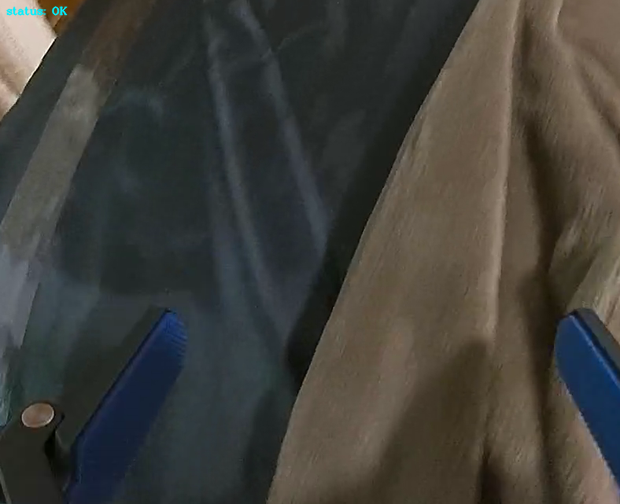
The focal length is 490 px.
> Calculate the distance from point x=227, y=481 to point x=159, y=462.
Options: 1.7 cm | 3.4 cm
3.4 cm
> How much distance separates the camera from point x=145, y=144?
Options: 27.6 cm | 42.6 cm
27.6 cm
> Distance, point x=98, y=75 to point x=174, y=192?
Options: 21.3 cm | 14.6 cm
14.6 cm
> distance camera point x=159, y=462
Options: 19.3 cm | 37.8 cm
19.3 cm
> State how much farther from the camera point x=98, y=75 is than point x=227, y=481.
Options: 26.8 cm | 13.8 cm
13.8 cm
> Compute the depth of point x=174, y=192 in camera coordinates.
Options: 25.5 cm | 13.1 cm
25.5 cm
